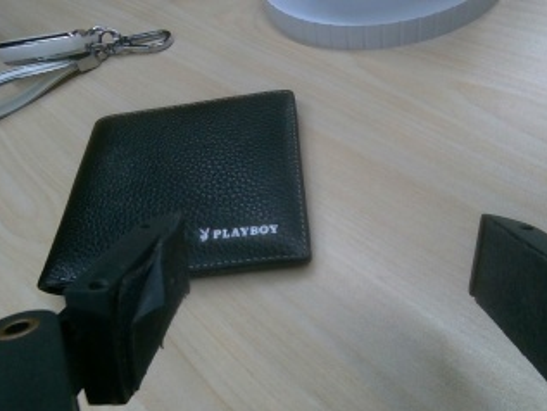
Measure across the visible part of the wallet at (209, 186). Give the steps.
Real span ≈ 11.1 cm
Edge pixels: (67, 203), (300, 176)
Span in the image = √((300 − 67)² + (203 − 176)²) = 235 px
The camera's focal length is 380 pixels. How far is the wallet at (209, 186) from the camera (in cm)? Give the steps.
Distance = focal length × real span ÷ span in the image = 380 × 11.1 ÷ 235 = 17.9 cm
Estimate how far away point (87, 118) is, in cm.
23.7
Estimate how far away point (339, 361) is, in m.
0.132
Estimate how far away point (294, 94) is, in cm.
19.8
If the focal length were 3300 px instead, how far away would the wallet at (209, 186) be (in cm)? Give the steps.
Distance = focal length × real span ÷ span in the image = 3300 × 11.1 ÷ 235 = 155.9 cm
